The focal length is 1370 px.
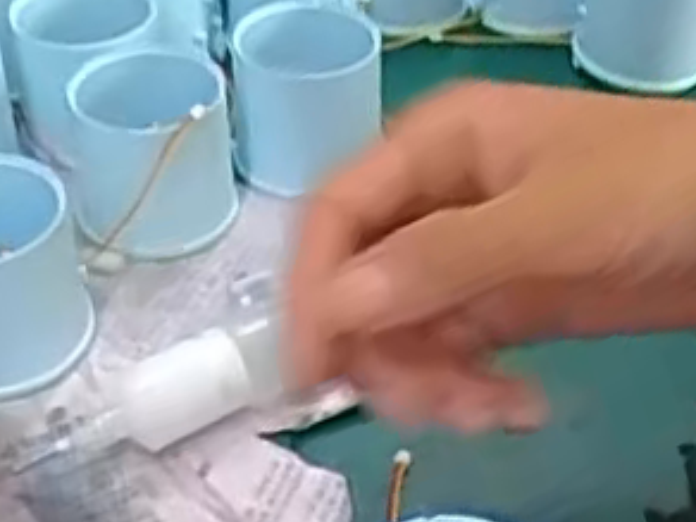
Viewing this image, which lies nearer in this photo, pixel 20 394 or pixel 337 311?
pixel 337 311

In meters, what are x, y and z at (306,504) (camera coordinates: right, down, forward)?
(-0.011, 0.067, 0.383)

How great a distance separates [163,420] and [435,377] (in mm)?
112

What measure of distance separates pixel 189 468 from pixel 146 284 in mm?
82

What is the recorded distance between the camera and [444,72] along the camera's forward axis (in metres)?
0.555

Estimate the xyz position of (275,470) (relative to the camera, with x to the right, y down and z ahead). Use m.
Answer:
(-0.020, 0.059, 0.392)

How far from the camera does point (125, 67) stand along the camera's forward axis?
0.463 metres

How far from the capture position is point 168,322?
0.436m

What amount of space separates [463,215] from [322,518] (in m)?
0.118

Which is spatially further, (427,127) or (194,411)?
(194,411)

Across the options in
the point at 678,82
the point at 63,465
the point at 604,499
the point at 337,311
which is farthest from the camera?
the point at 678,82

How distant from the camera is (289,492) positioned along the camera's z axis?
1.266ft

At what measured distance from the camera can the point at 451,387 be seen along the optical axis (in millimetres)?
310

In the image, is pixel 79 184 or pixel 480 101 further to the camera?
pixel 79 184

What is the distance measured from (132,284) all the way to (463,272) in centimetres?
18.7

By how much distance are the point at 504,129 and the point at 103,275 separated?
0.608 ft

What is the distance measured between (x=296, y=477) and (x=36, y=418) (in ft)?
0.262

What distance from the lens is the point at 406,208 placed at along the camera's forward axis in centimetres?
31.6

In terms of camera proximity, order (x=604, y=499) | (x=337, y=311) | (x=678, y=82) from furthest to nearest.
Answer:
(x=678, y=82) → (x=604, y=499) → (x=337, y=311)

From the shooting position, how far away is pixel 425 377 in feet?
1.002

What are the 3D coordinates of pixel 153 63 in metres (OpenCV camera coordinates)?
(-0.066, -0.068, 0.467)

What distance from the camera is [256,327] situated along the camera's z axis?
1.320 ft

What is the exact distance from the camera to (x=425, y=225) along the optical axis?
29.7 cm
